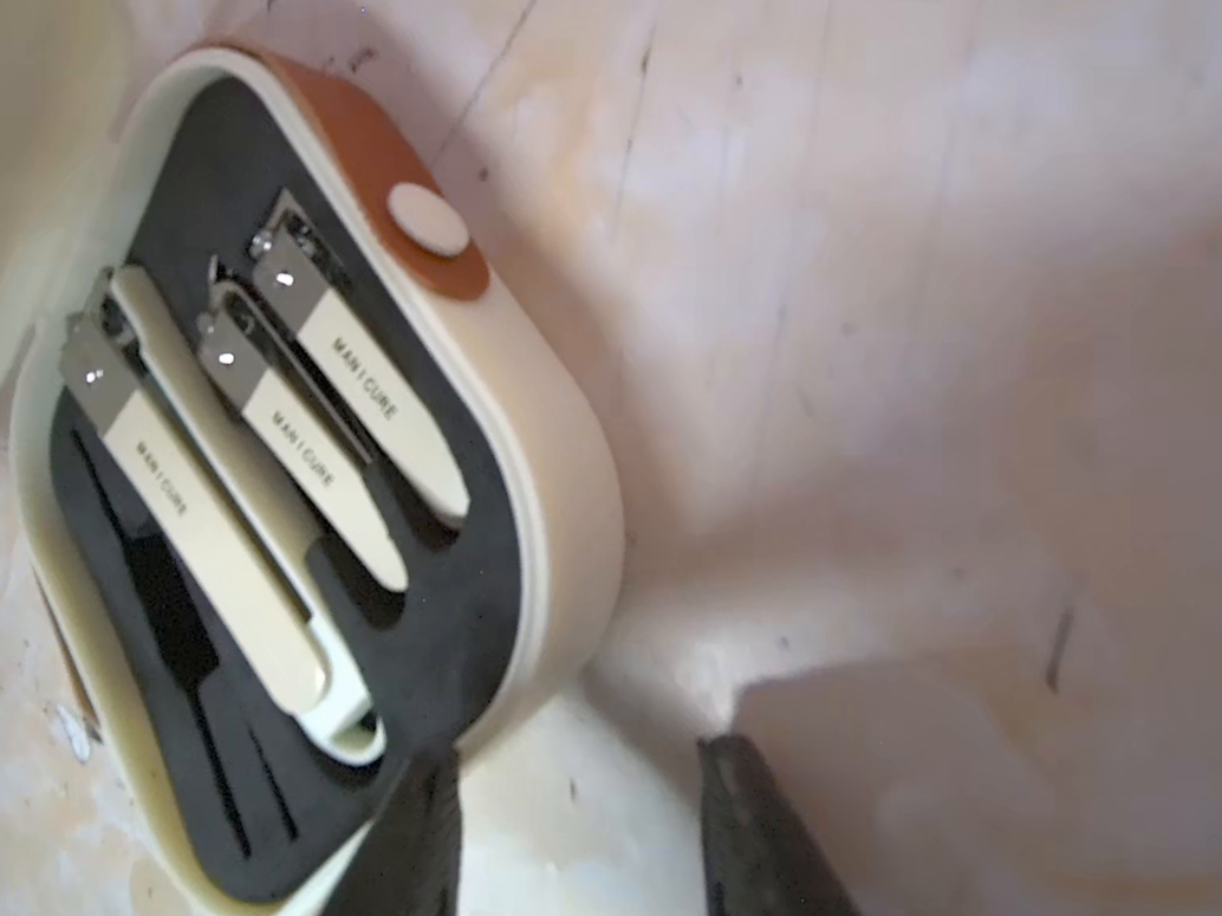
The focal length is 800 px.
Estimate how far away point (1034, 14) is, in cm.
7.9
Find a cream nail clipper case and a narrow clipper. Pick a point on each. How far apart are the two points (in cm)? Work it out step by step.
Cream nail clipper case: at (307, 628), depth ≈ 11.1 cm
Narrow clipper: at (292, 278), depth ≈ 10.8 cm
Gap across the image ≈ 4.5 cm
Depth gap = 11.1 - 10.8 = 0.3 cm
Straight-line distance = sqrt(gap across the image^2 + depth gap^2) = sqrt(4.5^2 + 0.3^2) = 4.5 cm
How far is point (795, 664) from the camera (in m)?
0.096
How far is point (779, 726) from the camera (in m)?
0.097
